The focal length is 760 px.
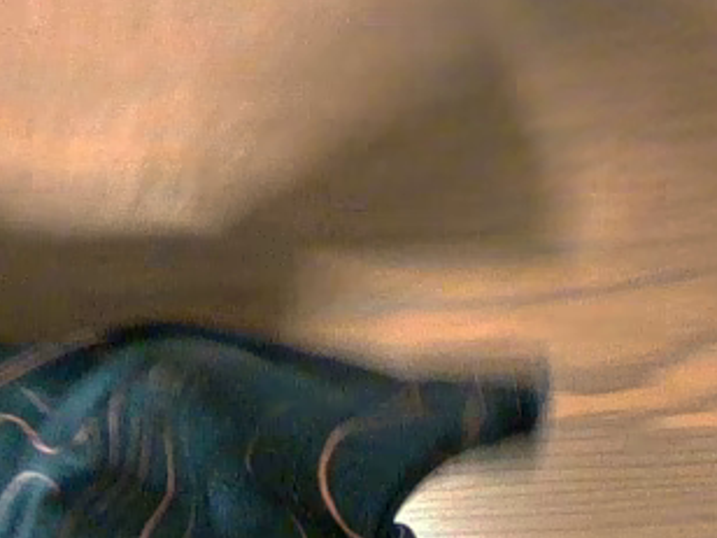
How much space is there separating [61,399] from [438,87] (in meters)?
0.18

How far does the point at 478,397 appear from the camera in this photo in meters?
0.29

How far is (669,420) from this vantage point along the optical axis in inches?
11.26

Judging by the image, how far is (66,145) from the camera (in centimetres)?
28.7

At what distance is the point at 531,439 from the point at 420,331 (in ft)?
0.20

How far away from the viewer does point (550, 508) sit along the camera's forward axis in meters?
0.29

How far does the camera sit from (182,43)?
28.7 centimetres

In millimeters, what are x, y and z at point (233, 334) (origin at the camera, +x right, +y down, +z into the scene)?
(-47, 25, 286)

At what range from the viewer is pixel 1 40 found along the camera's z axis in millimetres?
288

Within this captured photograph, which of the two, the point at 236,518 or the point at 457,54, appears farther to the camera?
the point at 457,54

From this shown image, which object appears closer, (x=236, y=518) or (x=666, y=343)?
(x=236, y=518)

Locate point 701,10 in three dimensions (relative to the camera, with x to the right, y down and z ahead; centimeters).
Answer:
(12.9, -9.7, 28.7)

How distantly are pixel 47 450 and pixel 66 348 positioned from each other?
0.125ft

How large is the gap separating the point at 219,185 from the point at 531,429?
150mm

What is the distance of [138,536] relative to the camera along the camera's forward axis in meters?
0.27

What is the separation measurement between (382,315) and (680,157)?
0.13 m

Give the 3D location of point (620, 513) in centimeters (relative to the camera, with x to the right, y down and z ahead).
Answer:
(10.1, 9.4, 28.6)

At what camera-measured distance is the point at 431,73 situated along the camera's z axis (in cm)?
28.7

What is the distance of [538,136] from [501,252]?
1.80 inches

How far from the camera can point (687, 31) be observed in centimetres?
28.7

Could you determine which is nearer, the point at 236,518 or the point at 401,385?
the point at 236,518
